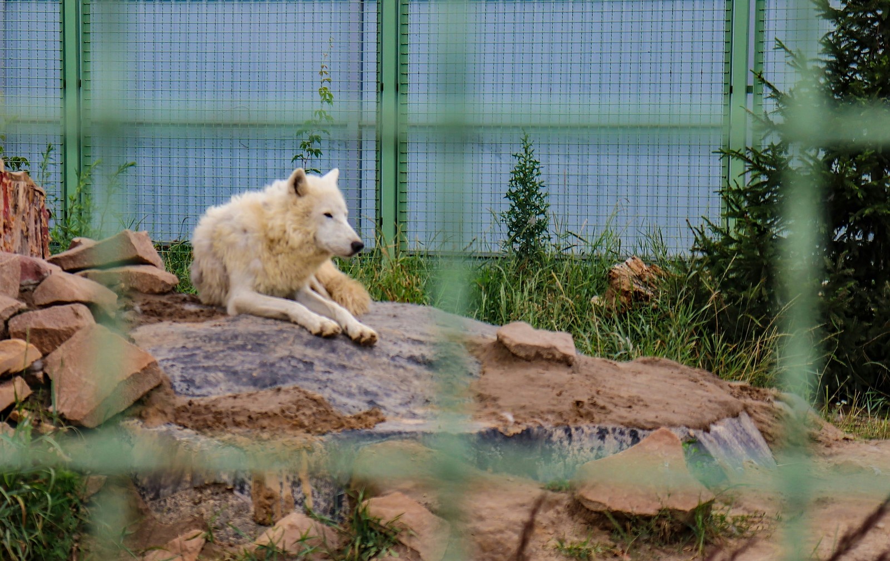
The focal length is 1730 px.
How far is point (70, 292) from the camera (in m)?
7.496
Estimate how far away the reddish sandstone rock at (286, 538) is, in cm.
570.7
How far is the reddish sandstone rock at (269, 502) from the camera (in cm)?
609.8
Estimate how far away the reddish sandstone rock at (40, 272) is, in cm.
771.1
